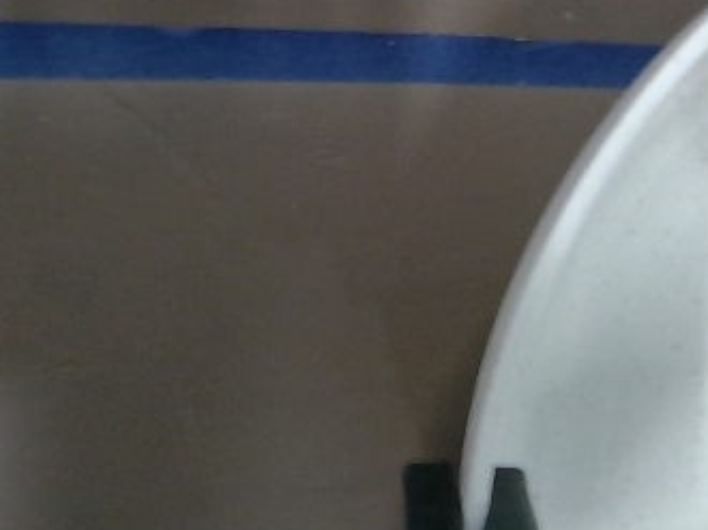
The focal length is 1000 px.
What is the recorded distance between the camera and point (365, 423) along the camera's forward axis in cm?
22.1

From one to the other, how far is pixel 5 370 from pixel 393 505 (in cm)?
8.9

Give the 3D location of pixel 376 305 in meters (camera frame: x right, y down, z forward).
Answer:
(0.005, 0.009, 0.216)

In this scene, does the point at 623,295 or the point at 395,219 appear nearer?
the point at 623,295

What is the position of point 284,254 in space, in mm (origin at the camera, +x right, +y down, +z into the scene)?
(-14, -2, 206)

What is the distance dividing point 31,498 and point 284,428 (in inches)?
2.03

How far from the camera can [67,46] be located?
0.602 ft

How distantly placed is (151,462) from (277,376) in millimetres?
30

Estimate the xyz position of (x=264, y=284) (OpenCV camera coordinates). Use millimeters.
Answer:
(-18, 4, 206)

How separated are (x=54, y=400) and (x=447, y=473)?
0.287 feet

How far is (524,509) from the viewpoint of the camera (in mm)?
138

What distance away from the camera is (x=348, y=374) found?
21.7 cm

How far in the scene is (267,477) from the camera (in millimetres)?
216

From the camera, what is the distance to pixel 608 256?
0.18 m

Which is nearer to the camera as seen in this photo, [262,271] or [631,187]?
[631,187]

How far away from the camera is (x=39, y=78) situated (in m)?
0.18

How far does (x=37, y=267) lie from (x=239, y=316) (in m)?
0.04

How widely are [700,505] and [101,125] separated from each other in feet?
0.46

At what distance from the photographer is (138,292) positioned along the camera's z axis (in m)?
0.20

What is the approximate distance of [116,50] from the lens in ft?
0.61
